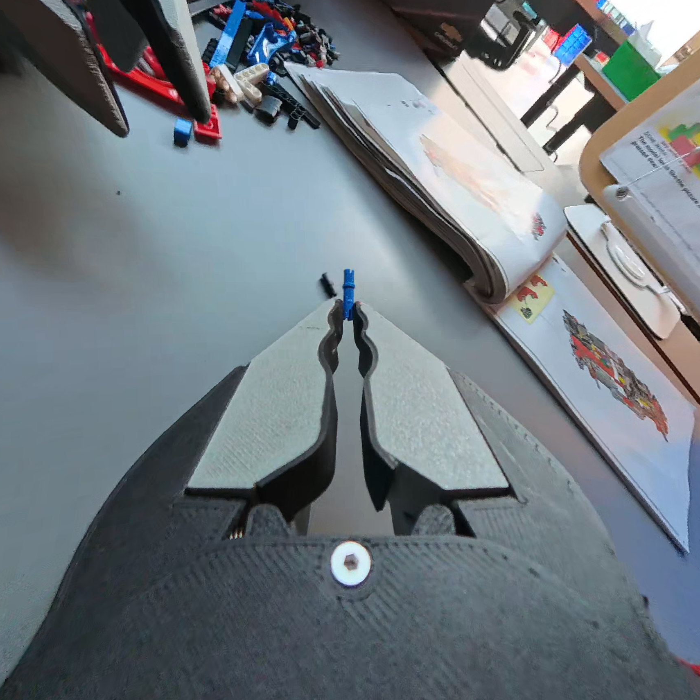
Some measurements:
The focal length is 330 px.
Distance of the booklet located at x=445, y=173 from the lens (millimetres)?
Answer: 305 millimetres
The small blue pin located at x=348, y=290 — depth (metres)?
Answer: 0.148 metres
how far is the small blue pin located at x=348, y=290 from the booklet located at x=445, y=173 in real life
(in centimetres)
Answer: 23.0 centimetres
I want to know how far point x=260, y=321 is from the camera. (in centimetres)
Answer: 17.7 centimetres
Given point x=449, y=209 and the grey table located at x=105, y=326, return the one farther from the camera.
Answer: point x=449, y=209
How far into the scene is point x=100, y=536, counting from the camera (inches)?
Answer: 2.3 inches
